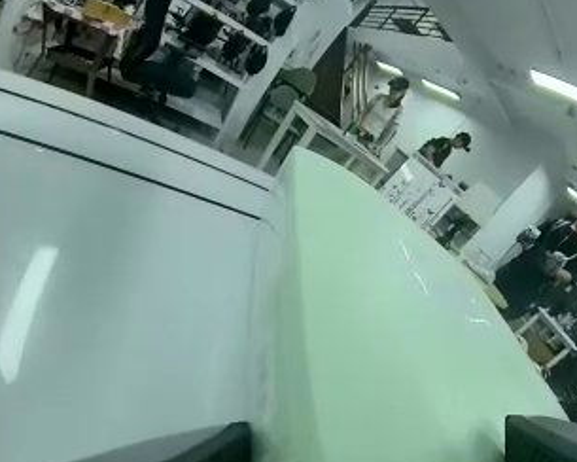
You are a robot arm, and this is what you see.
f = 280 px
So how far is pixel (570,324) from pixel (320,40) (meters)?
6.0

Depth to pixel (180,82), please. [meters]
2.2

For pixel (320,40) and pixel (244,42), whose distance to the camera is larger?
pixel (320,40)

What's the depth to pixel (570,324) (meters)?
2.4

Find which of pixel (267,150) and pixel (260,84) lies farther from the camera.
pixel (260,84)

